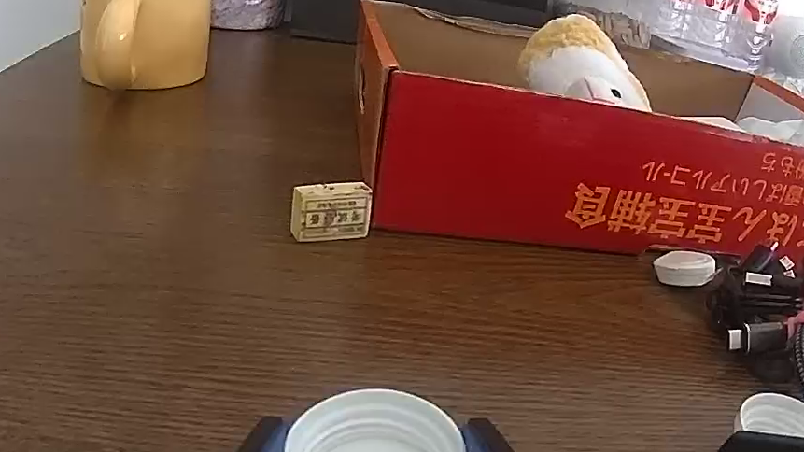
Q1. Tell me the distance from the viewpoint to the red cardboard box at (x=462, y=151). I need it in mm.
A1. It's roughly 286 millimetres from the lens.

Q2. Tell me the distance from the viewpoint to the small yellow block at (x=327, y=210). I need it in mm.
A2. It's roughly 284 millimetres from the lens.

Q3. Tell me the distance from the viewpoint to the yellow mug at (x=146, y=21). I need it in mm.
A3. It's roughly 429 millimetres from the lens.

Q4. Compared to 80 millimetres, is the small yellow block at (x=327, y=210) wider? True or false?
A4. False

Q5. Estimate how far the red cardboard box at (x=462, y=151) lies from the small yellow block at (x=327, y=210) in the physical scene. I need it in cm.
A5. Looks like 6.1 centimetres.

